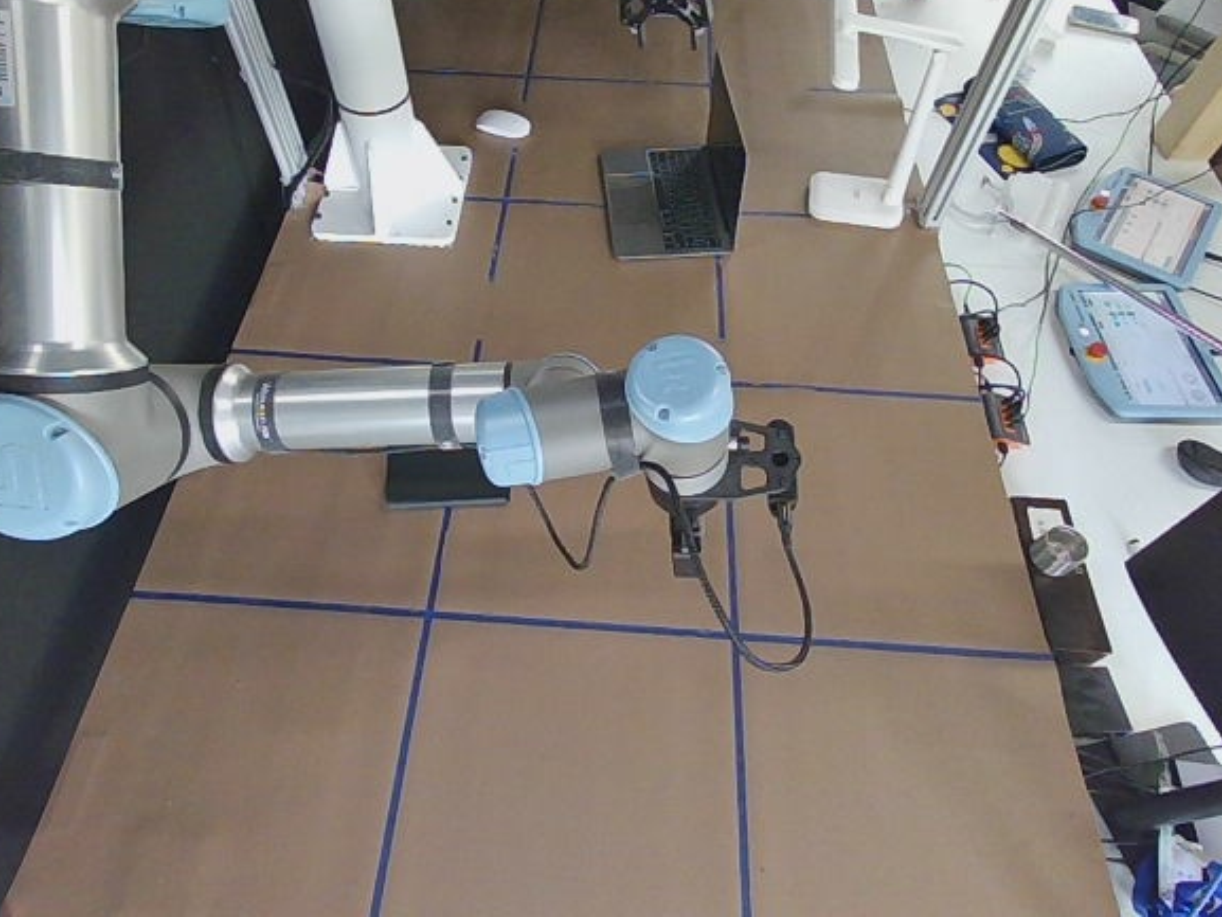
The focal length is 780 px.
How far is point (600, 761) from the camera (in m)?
0.922
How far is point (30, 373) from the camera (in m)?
0.560
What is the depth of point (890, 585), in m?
1.047
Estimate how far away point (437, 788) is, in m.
0.908
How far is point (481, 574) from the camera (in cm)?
105.6
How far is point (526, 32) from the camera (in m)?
1.809
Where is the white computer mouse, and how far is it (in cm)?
(490, 121), 160.0 cm
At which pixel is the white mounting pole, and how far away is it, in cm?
(388, 178), 137.6 cm
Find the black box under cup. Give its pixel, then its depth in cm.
(1072, 621), 105.7 cm
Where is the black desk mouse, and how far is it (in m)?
(1216, 469), 1.248 m
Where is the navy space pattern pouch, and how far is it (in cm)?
(1026, 134), 172.3 cm
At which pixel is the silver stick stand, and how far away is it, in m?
(1142, 295), 1.430 m
